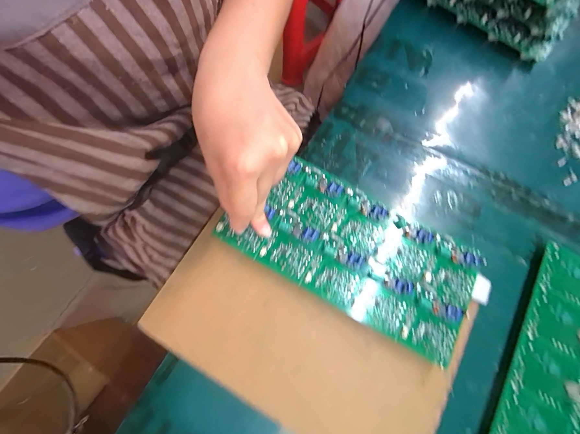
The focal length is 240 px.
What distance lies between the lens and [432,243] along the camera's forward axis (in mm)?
227

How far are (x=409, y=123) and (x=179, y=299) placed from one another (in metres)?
0.308

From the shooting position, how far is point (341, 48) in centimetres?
71.8

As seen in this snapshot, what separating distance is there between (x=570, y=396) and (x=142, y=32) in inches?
16.63

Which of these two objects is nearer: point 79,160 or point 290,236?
point 79,160

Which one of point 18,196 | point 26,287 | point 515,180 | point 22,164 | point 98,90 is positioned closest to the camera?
point 22,164

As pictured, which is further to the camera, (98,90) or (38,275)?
(38,275)

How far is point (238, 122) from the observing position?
0.507ft

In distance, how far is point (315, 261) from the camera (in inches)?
8.63

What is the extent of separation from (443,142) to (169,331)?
1.114 ft

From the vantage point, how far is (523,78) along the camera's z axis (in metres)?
0.313

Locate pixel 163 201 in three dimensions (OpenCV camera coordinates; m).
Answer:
(-0.137, -0.017, 0.263)

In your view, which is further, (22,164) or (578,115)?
(578,115)

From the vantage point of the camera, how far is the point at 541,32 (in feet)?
1.034

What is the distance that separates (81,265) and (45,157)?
42.24 inches

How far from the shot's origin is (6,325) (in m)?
0.728

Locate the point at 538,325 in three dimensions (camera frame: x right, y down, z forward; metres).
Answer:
(0.219, 0.096, 0.215)

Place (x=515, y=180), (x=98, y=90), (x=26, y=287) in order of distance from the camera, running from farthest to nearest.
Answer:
1. (x=26, y=287)
2. (x=515, y=180)
3. (x=98, y=90)

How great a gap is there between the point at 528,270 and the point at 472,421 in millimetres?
147

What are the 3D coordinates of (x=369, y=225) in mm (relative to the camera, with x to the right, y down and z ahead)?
(74, 8, 229)

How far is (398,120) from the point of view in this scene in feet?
0.934

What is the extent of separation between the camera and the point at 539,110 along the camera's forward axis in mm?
298

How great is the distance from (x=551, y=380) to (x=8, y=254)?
1.341m
